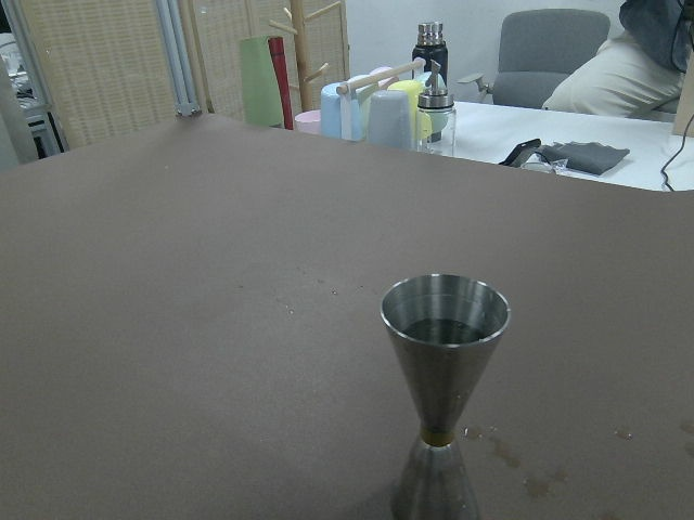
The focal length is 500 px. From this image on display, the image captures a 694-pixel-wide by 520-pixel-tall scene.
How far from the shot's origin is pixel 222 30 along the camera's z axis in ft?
5.170

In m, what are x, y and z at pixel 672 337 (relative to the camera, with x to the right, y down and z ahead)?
(0.217, 0.050, 0.335)

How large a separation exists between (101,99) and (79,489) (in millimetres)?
1329

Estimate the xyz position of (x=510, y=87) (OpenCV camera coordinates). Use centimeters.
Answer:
(70.3, -76.1, 218.0)

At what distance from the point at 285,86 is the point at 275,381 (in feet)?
2.452

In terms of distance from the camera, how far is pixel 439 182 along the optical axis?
1.954 feet

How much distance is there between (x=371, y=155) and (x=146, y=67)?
3.290 feet

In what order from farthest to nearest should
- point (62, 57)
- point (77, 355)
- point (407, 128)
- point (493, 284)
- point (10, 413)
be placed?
point (62, 57) > point (407, 128) > point (493, 284) > point (77, 355) > point (10, 413)

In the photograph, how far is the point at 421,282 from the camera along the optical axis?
0.206 meters

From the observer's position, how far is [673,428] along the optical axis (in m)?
0.272

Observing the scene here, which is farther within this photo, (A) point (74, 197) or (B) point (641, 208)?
(A) point (74, 197)

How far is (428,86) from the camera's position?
0.720 metres

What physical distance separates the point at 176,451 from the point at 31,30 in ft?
4.299

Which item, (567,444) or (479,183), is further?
(479,183)

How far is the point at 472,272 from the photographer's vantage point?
421 mm

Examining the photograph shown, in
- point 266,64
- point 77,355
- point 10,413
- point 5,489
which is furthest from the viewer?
point 266,64

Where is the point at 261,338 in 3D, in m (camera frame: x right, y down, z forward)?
(-0.062, 0.054, 0.362)

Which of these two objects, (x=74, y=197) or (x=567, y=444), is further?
(x=74, y=197)

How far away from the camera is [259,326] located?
0.374 metres

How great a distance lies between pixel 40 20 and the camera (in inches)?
47.35

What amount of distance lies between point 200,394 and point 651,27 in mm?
1425

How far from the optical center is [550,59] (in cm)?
209.8

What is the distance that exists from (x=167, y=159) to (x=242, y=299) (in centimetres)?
41.6
